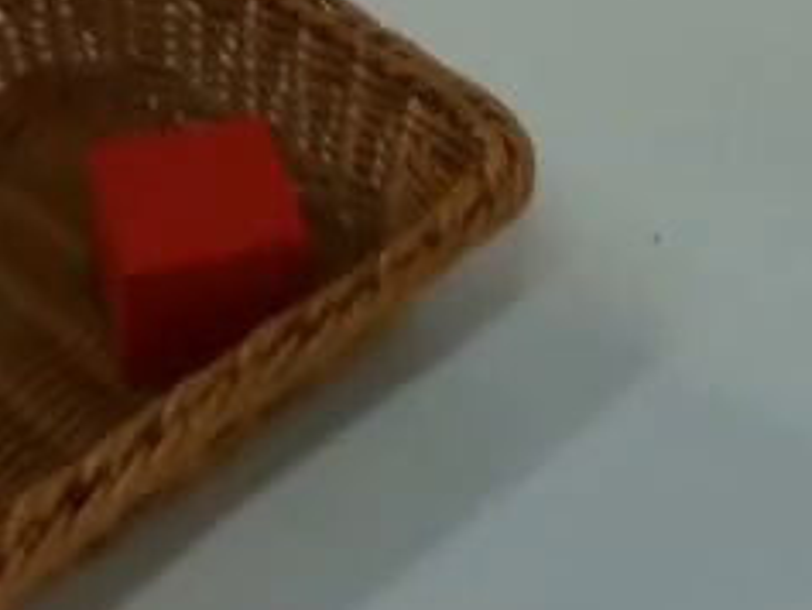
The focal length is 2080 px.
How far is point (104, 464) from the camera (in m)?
0.497
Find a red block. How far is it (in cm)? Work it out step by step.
Pixel: (207, 255)
Edge pixels: (101, 268), (307, 233)
Size in the image = sqrt((307 - 101)^2 + (268 - 233)^2) = 209 px
True size: about 5.4 cm
Distance = focal length * true size / size in the image = 2080 * 5.4 / 209 = 53.7 cm
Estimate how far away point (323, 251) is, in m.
0.631
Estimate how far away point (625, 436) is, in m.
0.597
